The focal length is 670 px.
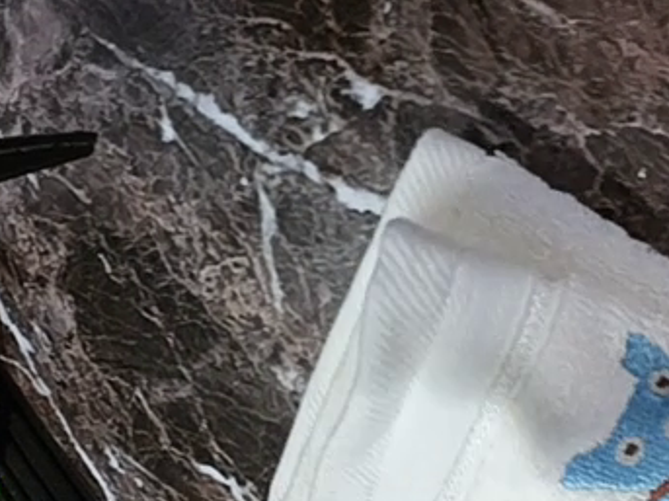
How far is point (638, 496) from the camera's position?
10.8 cm

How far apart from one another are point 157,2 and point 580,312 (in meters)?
0.150

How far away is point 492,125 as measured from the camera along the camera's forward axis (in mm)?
135

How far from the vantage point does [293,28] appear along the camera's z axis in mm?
160

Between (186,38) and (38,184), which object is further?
(38,184)

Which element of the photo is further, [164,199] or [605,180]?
[164,199]

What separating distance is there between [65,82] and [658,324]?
207 millimetres

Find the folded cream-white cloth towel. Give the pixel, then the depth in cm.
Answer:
(506, 361), 11.5 cm

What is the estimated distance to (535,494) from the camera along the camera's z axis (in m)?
0.117

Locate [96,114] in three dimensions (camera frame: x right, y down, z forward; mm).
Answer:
(-81, -46, 215)

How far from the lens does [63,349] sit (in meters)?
0.260

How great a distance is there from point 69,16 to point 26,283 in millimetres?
118

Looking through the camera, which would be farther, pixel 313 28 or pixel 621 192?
pixel 313 28

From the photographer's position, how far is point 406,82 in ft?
0.476

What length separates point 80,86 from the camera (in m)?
0.217

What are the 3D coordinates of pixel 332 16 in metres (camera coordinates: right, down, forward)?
(0.000, -0.056, 0.153)

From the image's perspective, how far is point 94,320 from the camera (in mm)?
240

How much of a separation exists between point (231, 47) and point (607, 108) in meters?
0.100
